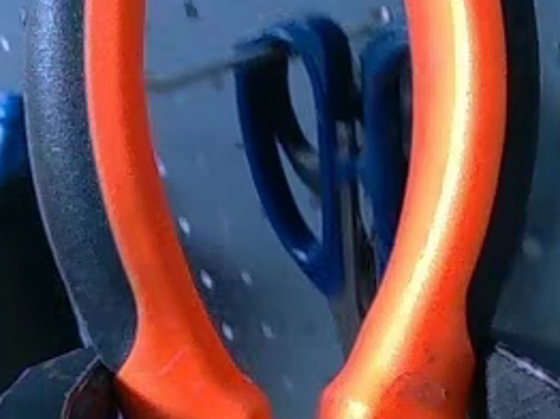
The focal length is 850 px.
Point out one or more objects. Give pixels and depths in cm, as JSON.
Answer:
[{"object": "pliers", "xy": [184, 407], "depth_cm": 8.6}]

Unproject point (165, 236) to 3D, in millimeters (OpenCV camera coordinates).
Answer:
(-12, 3, 89)

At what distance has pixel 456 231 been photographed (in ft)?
0.299

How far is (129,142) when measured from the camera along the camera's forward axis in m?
0.089

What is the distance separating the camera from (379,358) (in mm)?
88

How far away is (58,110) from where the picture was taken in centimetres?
8.8

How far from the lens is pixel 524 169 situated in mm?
95

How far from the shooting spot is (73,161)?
0.288 ft

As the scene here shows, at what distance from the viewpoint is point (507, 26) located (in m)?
0.097

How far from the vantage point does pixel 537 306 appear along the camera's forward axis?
0.284 m

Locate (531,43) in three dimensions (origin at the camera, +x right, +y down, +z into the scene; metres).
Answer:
(0.027, -0.018, 0.098)
